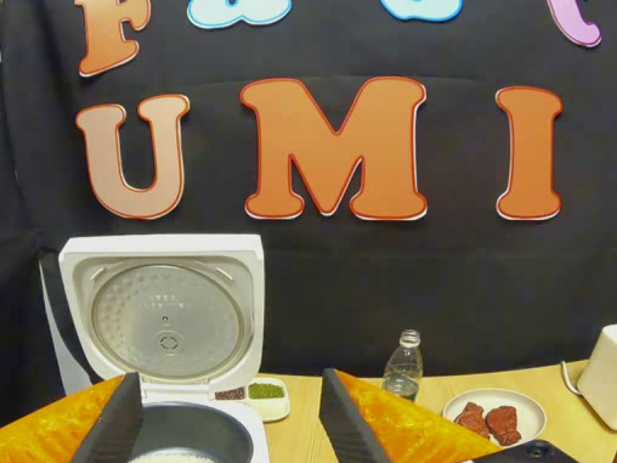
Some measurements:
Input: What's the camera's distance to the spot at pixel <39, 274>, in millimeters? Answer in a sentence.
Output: The estimated depth of the spot at pixel <39, 274> from the camera is 942 mm.
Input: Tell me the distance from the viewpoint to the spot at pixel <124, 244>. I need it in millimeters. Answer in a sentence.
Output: The spot at pixel <124, 244> sits 394 mm from the camera.
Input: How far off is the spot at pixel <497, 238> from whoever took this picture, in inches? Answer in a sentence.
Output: The spot at pixel <497, 238> appears at a camera distance of 28.9 in.
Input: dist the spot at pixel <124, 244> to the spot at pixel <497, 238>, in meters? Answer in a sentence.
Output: distance from the spot at pixel <124, 244> to the spot at pixel <497, 238> is roughly 0.684 m
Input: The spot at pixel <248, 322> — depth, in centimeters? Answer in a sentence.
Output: The camera is separated from the spot at pixel <248, 322> by 44.4 cm.
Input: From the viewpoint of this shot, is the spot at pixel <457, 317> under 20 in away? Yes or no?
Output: no
